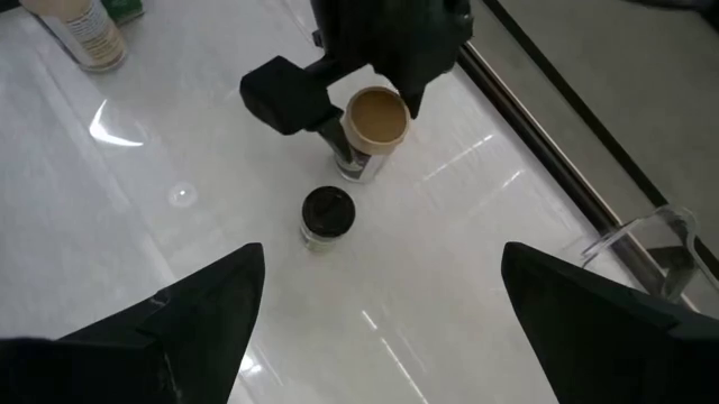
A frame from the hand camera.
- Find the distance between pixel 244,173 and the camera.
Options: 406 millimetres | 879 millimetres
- 406 millimetres
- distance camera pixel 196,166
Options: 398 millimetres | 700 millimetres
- 398 millimetres
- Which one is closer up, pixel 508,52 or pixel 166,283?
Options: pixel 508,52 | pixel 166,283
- pixel 166,283
